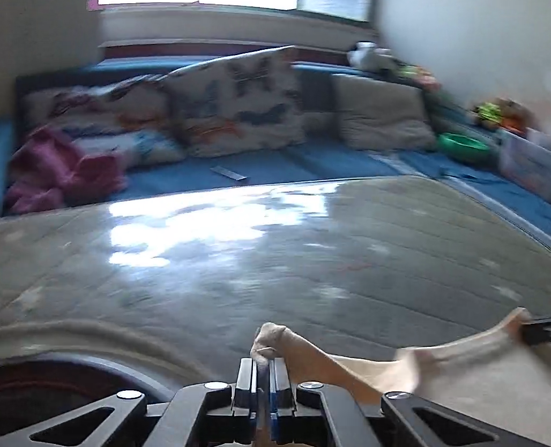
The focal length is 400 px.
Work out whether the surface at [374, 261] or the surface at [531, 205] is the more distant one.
The surface at [531, 205] is the farther one.
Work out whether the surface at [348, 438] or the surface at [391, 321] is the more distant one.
The surface at [391, 321] is the farther one.
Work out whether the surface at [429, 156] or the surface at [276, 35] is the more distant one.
The surface at [276, 35] is the farther one.
